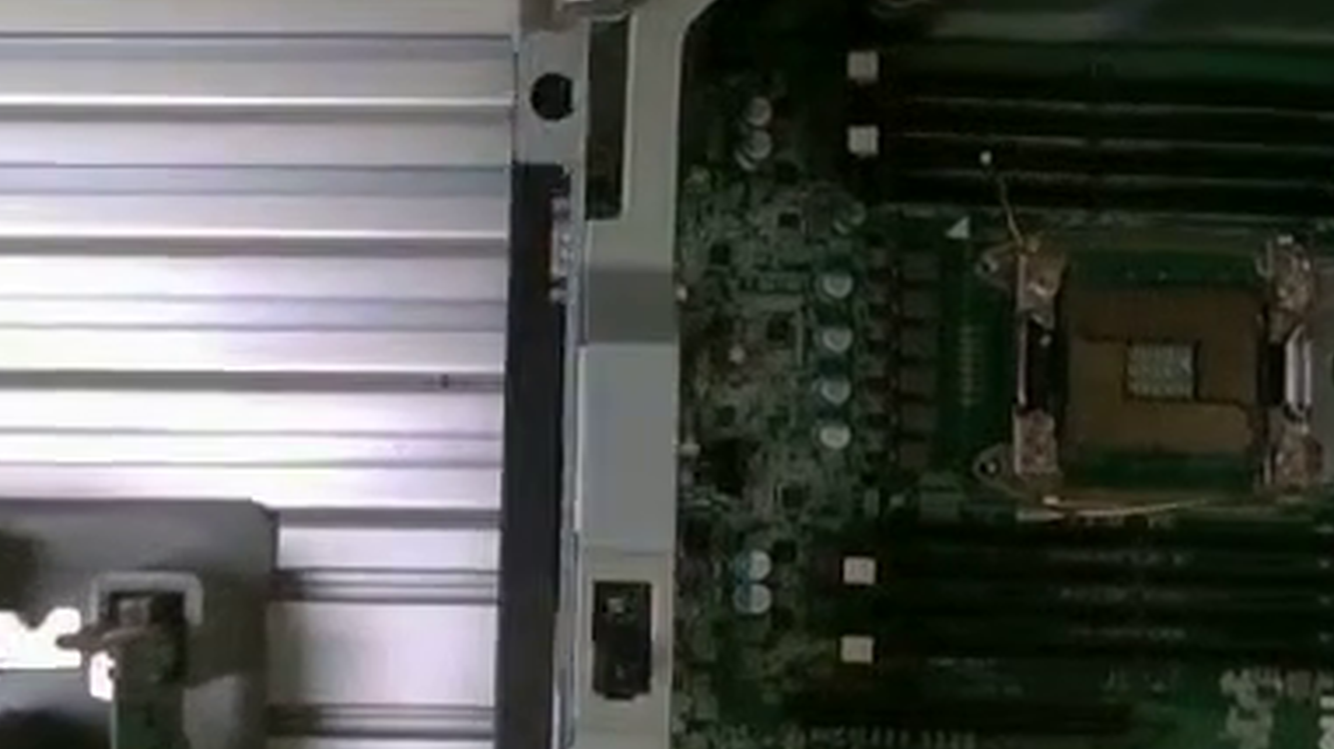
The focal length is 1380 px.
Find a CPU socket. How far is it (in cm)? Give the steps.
Position in the image: (1171, 365)
Edge pixels: (1017, 371), (1321, 371)
Span in pixels = 1321 − 1017 = 304 px
Physical span ≈ 8.3 cm
Distance = focal length × physical span / span in pixels = 1380 × 8.3 / 304 = 37.7 cm
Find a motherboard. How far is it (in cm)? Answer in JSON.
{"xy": [1153, 491], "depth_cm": 37.9}
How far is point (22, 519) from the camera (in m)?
0.40
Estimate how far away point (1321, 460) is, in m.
0.37
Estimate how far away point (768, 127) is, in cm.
38.7
